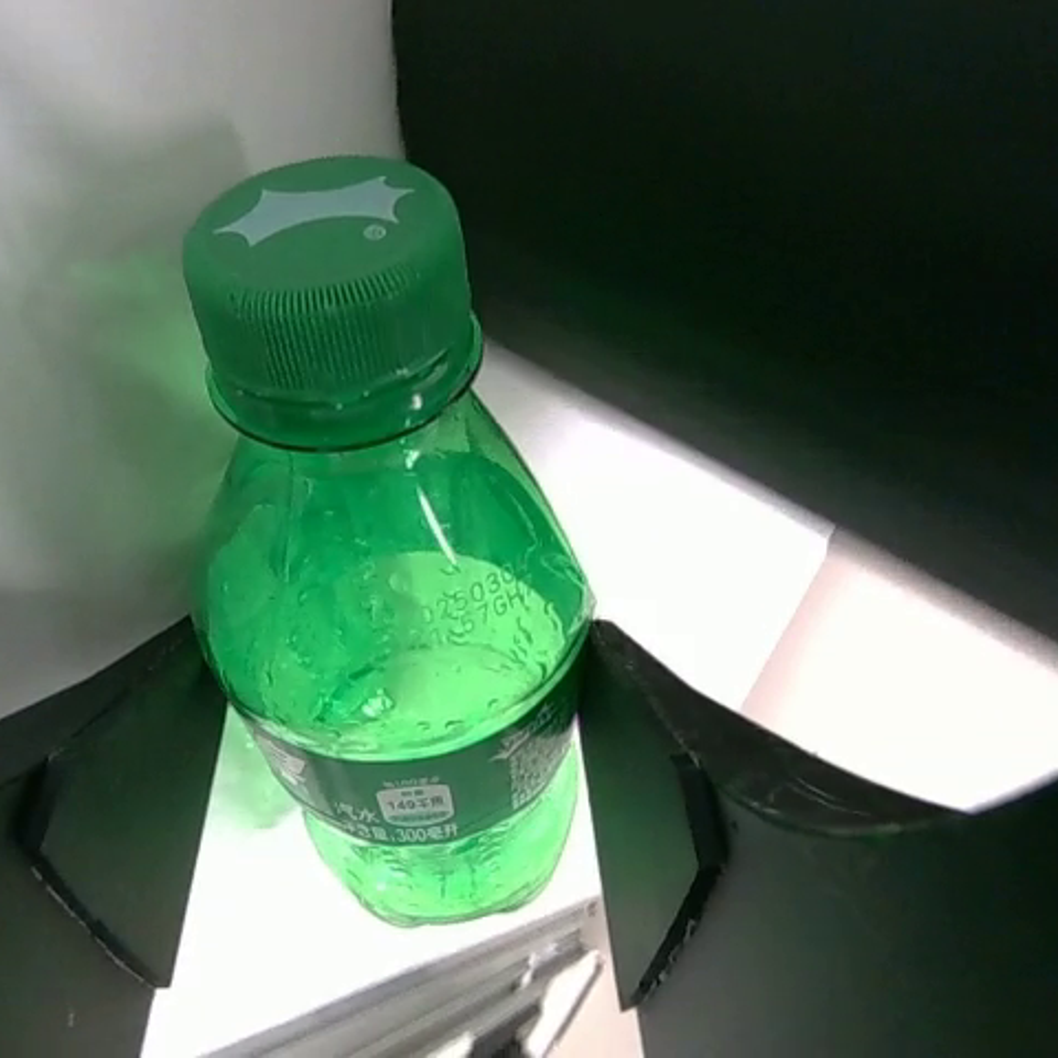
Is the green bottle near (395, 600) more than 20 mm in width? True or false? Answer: True.
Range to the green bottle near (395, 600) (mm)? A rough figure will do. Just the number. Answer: 107
